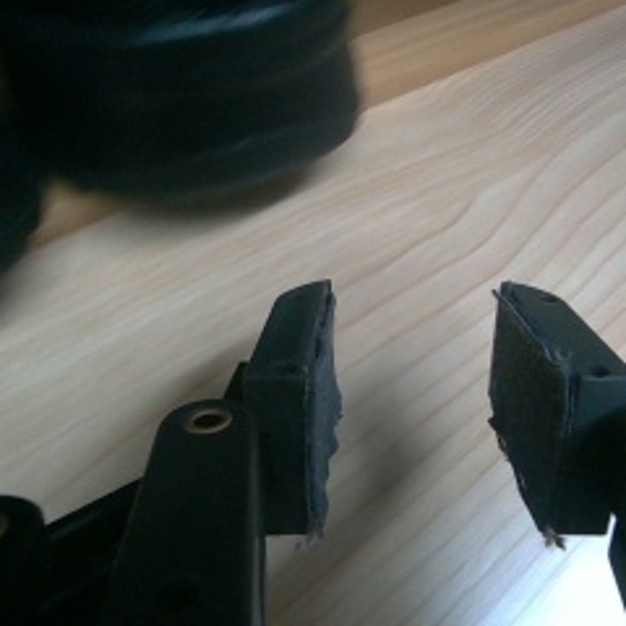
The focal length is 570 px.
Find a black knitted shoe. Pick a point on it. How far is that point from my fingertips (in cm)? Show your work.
Where the fingertips would meet: at (410, 351), depth ≈ 11.4 cm
Black knitted shoe: at (189, 97), depth ≈ 11.3 cm
Forward = object depth − fingertip depth = 11.3 − 11.4 = -0.1 cm
Right of the fingertips ≈ -4.4 cm
Down from the fingertips ≈ -5.1 cm
Straight-line distance = √(forward² + right² + down²) = √((-0.1)² + (-4.4)² + (-5.1)²) = 6.7 cm
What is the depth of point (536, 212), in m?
0.165
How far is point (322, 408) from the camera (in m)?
0.078
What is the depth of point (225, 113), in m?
0.117
